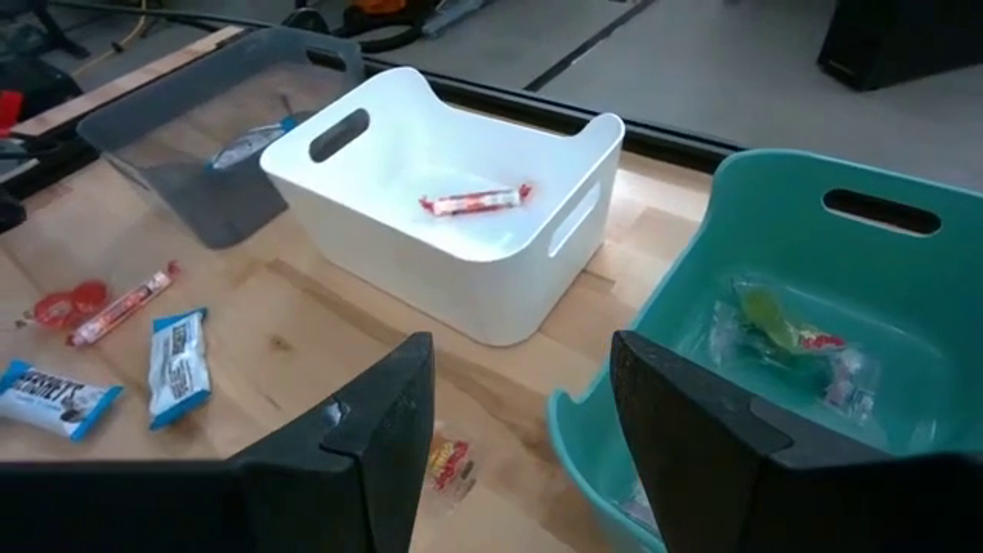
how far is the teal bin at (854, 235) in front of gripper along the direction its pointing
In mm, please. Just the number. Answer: 145
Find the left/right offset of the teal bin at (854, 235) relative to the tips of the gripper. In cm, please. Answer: right 17.3
